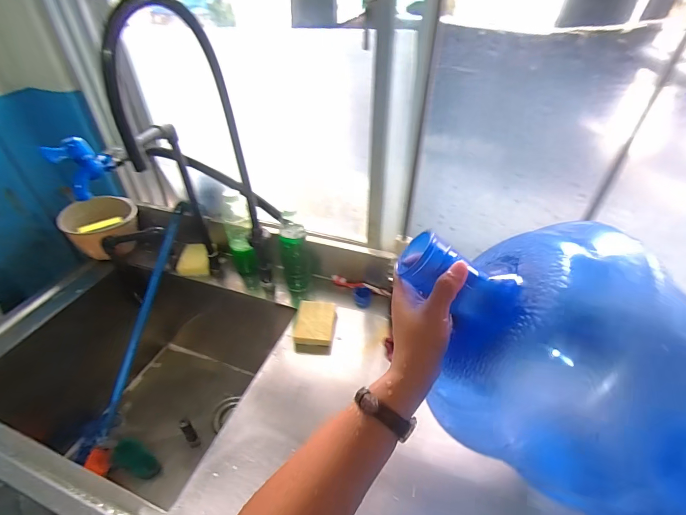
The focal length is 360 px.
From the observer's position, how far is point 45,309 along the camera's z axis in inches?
32.14

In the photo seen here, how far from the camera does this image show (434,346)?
1.067ft

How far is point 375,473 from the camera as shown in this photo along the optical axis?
1.038 feet

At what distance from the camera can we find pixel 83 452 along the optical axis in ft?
2.87

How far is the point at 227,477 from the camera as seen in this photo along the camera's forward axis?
527 millimetres

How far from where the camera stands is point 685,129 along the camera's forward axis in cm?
59.5

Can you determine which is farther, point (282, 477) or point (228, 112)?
point (228, 112)

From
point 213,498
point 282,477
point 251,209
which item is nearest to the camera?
point 282,477

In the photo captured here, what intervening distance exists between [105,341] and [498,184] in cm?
114.0

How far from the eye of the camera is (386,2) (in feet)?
1.97

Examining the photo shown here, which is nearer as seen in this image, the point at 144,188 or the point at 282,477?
the point at 282,477

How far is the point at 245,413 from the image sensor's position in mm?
592

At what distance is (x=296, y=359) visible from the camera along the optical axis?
0.69m

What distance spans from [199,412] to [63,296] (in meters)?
0.46

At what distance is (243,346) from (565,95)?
1130 mm

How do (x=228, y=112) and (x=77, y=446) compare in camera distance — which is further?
(x=77, y=446)

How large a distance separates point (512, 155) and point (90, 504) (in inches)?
34.19

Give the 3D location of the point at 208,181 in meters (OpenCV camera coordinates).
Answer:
(-0.336, -0.185, 0.894)

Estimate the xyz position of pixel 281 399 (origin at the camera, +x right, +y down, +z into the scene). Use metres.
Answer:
(-0.110, 0.255, 0.620)

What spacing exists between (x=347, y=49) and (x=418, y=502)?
88.7 cm

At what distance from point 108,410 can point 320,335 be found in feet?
2.13

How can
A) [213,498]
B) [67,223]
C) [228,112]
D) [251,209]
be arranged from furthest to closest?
1. [67,223]
2. [251,209]
3. [228,112]
4. [213,498]

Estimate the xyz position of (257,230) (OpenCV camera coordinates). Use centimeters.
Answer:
(-18.5, -5.6, 76.8)
